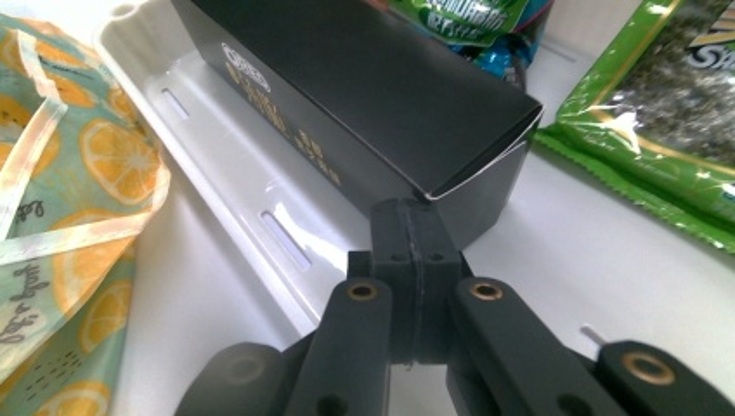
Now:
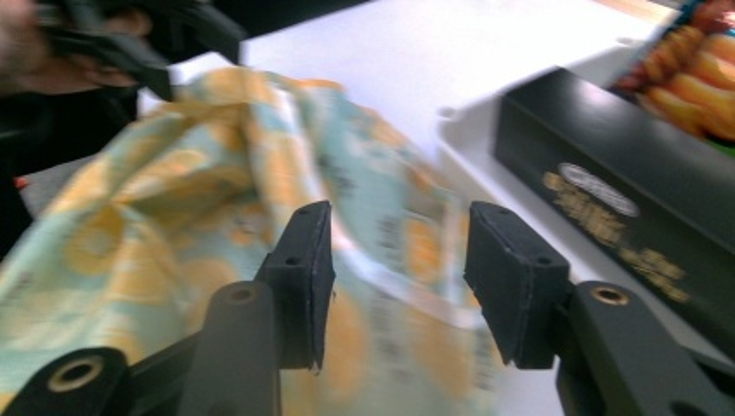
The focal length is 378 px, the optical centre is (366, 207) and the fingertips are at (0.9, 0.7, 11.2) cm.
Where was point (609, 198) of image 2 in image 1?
[253, 74]
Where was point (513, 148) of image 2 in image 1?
[199, 42]
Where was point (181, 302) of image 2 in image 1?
out of view
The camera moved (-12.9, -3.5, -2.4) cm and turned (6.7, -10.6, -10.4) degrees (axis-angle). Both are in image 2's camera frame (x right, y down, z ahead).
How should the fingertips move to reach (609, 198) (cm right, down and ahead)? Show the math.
In image 1: (253, 74)
Lens distortion: small
Corrected for the turn = (253, 74) rotated by (-6.7, 10.6, 10.4) degrees = (348, 114)
Shift in x = 348 − 609 = -261 px
Pixels from centre = 348 − 366 = -18 px
Depth = (focal length × move right − pixels from centre × move ahead) / shift = (378 × (-12.9) − (-18) × (-2.4)) / (-261) = (-4876.2 − 43.2) / (-261) = -4919.4 / (-261) = 18.8 cm
Right of the camera = (x − centre x) × depth / focal length = (609 − 366) × 18.8 / 378 = 12.1 cm
Down from the camera = (y − centre y) × depth / focal length = (198 − 207) × 18.8 / 378 = -0.4 cm
From the fingertips = (right, down, depth) − fingertips = (12.1, -0.4, 18.8) − (0.9, 0.7, 11.2) = (11.2, -1.1, 7.6) cm
Is that point where the fingertips would close? no
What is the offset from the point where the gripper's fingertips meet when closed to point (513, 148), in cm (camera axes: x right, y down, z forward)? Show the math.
In image 1: (199, 42)
Lens distortion: small
Corrected for the turn = (199, 42) rotated by (-6.7, 10.6, 10.4) degrees = (307, 81)
Shift in x = 307 − 513 = -206 px
Pixels from centre = 307 − 366 = -59 px
Depth = (focal length × move right − pixels from centre × move ahead) / shift = (378 × (-12.9) − (-59) × (-2.4)) / (-206) = (-4876.2 − 141.6) / (-206) = -5017.8 / (-206) = 24.4 cm
Right of the camera = (x − centre x) × depth / focal length = (513 − 366) × 24.4 / 378 = 9.5 cm
Down from the camera = (y − centre y) × depth / focal length = (148 − 207) × 24.4 / 378 = -3.8 cm
From the fingertips = (right, down, depth) − fingertips = (9.5, -3.8, 24.4) − (0.9, 0.7, 11.2) = (8.6, -4.5, 13.2) cm
Is that point where the fingertips would close? no
